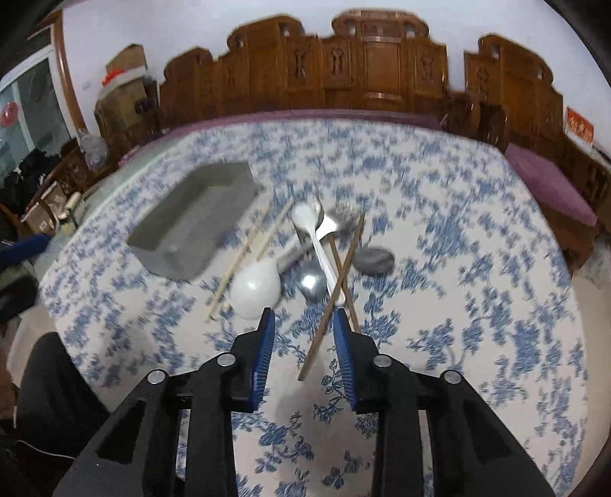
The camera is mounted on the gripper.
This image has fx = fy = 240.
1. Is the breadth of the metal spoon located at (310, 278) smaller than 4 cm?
Yes.
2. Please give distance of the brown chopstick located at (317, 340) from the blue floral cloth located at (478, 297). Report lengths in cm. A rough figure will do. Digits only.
18
